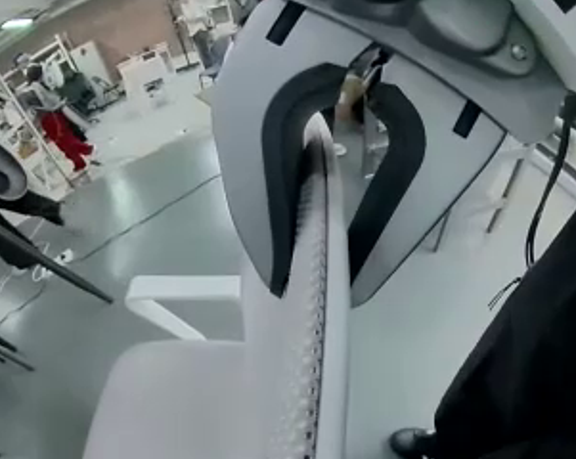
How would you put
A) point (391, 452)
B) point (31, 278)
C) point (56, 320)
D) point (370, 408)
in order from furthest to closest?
point (31, 278)
point (56, 320)
point (370, 408)
point (391, 452)

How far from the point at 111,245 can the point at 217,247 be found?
73.1 centimetres

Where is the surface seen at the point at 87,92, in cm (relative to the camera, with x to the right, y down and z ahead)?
(-398.1, -306.9, 542.9)

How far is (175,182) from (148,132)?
2.261 m

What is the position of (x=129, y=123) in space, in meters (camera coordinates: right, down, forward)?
(-2.431, -1.791, 4.416)

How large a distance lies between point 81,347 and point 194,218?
90.5 centimetres

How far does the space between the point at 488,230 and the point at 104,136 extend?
500.8 centimetres

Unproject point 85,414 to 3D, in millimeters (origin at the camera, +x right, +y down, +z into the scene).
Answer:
(-852, 687, 866)

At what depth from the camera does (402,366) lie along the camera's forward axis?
86.3 centimetres

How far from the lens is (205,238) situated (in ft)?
4.960

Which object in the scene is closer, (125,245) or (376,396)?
(376,396)

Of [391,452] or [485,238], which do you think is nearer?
[391,452]

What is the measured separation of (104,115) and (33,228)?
4.159 metres

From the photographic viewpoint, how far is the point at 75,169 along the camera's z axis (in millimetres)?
3008

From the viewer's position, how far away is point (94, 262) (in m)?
1.543

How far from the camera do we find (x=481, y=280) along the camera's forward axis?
1069mm

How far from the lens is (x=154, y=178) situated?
2.182 m

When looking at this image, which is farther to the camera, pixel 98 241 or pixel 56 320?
pixel 98 241

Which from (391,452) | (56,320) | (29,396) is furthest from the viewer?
(56,320)

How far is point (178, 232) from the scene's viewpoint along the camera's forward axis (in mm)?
1585

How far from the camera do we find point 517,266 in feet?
3.592

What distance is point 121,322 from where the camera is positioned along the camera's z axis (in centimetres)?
118.3

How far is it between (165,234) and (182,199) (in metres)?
0.321
